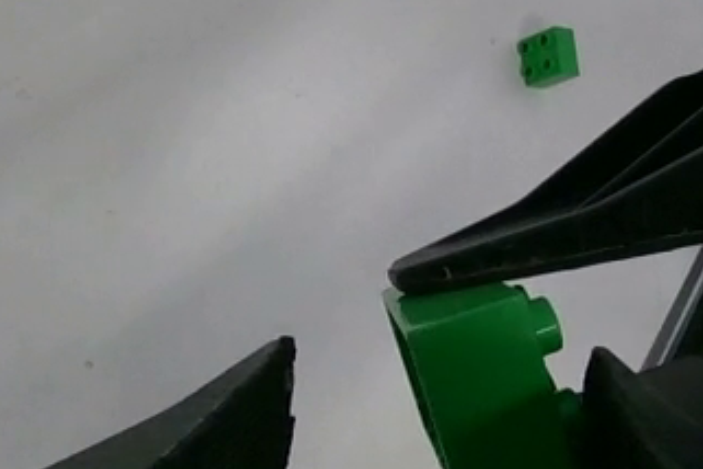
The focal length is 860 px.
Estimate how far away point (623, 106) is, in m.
0.645
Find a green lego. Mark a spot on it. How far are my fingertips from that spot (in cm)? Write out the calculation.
Where the fingertips would meet: pixel (433, 359), depth ≈ 14.9 cm
Green lego: pixel (502, 428), depth ≈ 13.0 cm
Ahead = object depth - fingertip depth = 13.0 - 14.9 = -1.9 cm
Right of the fingertips ≈ 1.1 cm
Down from the fingertips ≈ 0.8 cm
Total distance = sqrt(ahead^2 + right^2 + down^2) = sqrt((-1.9)^2 + 1.1^2 + 0.8^2) = 2.3 cm
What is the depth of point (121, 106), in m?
0.372
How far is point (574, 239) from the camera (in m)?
0.138
